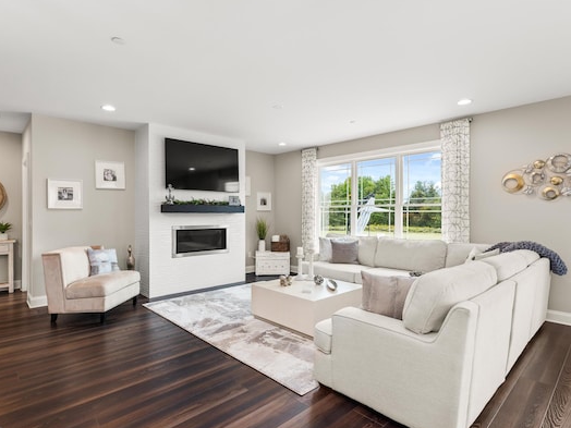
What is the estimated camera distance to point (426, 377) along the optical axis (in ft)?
5.77

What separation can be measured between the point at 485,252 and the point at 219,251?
405 cm

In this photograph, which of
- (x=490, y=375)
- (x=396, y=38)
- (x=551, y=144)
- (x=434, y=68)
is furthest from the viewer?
(x=551, y=144)

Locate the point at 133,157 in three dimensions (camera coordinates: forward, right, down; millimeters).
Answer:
(5260, -2588, -959)

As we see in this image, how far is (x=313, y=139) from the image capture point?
19.9ft

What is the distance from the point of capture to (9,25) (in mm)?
2289

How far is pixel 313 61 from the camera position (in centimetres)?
295

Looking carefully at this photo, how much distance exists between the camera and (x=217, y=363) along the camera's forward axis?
2724 millimetres

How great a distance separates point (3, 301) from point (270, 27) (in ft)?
17.6

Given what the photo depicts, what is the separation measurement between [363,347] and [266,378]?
0.91 m

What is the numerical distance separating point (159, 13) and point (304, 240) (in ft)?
16.6

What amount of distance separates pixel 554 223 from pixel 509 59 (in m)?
2.23

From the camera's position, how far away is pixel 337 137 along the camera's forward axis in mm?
5924

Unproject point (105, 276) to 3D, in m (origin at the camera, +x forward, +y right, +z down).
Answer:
(4.04, -2.38, 0.82)

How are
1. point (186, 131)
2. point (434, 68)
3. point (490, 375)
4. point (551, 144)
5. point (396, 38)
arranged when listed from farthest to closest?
point (186, 131) > point (551, 144) > point (434, 68) > point (396, 38) > point (490, 375)

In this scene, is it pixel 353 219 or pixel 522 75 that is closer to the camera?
pixel 522 75

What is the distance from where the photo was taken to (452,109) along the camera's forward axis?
14.2 feet

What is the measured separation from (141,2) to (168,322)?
3.21 metres

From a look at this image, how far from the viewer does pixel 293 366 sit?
8.70 feet

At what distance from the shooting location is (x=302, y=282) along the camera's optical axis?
13.2 ft

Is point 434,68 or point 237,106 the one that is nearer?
point 434,68

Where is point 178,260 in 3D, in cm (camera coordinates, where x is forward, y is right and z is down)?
(509, -177, 77)

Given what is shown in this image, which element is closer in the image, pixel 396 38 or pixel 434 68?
pixel 396 38
